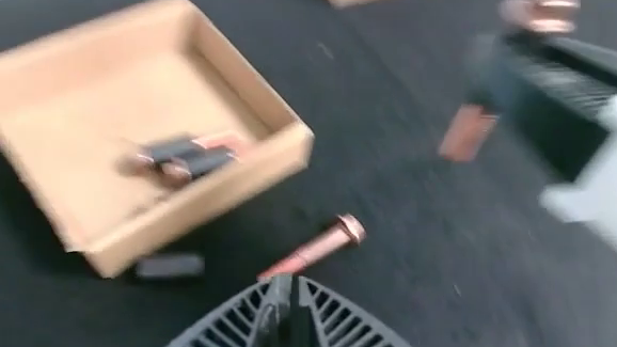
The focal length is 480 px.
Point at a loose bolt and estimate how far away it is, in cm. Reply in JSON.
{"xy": [316, 246], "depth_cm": 33.3}
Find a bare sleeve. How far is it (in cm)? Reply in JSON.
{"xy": [170, 266], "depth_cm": 31.0}
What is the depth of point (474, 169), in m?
0.40
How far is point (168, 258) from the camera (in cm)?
31.3
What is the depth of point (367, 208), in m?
0.36
